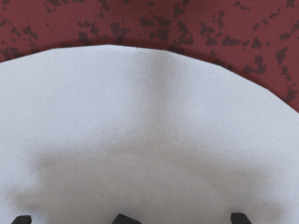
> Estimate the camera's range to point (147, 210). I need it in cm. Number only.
14.2
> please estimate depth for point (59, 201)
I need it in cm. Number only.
14.1
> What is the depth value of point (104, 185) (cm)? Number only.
13.7
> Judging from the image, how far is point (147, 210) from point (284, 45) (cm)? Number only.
10.0
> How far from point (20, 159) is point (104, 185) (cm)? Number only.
4.1
